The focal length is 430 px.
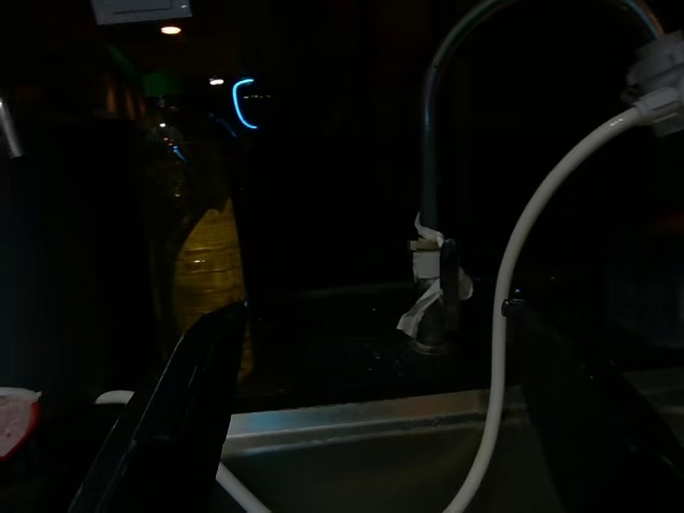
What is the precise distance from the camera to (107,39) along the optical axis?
37.7cm

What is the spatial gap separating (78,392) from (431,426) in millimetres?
291

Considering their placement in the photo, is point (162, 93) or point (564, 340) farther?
point (162, 93)

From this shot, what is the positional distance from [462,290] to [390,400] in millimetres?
114

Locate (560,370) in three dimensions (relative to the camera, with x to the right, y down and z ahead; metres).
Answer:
(0.042, 0.024, 0.082)

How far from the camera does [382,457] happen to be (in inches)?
13.96

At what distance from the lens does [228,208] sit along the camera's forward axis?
0.36m

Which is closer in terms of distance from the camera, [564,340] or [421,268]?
[564,340]

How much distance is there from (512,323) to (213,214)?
0.30m

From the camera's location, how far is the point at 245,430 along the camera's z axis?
1.159 ft

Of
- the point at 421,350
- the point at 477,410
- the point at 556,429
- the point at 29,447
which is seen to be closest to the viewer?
the point at 556,429

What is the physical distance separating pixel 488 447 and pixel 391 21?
1.216ft

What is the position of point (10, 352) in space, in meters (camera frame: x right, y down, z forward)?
(-0.248, 0.080, 0.316)

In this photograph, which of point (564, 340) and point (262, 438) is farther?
point (262, 438)

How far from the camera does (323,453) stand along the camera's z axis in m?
0.35

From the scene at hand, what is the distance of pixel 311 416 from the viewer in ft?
1.18

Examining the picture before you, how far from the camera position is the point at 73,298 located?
33.9cm

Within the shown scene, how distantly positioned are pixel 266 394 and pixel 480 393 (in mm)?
184

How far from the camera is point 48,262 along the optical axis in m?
0.32

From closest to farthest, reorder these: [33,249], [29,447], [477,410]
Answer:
[29,447] < [33,249] < [477,410]

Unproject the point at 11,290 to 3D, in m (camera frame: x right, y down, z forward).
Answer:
(-0.241, 0.033, 0.310)

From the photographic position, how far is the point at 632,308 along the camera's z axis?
0.41 m

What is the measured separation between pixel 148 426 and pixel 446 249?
29.0 cm
